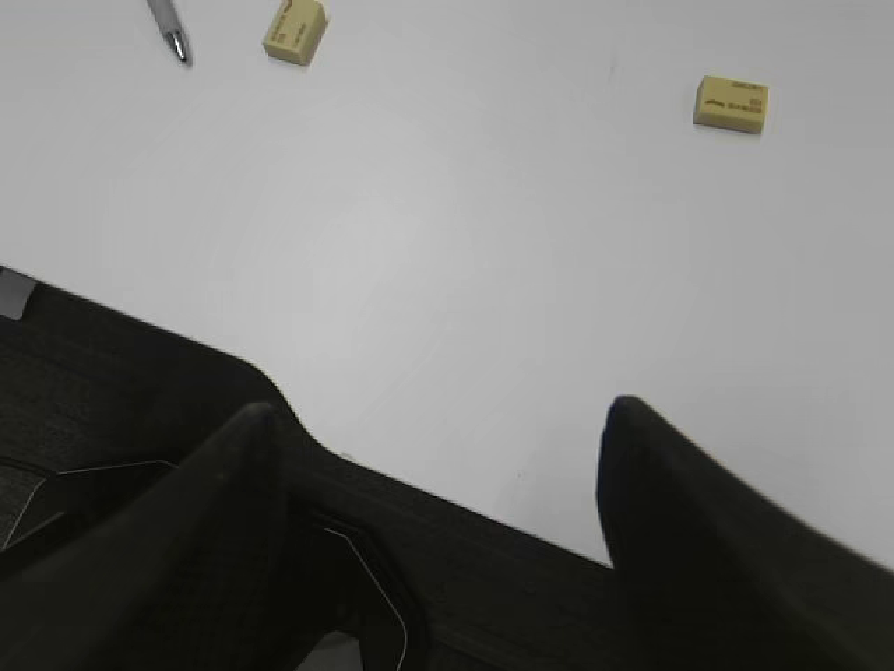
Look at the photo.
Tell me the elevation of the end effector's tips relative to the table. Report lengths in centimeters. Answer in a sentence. The drop is 18.8 centimetres.
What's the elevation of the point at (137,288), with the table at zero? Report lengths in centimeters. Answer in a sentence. Its height is 0.0 centimetres.
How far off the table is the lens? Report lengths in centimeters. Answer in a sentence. It's 31.1 centimetres up.
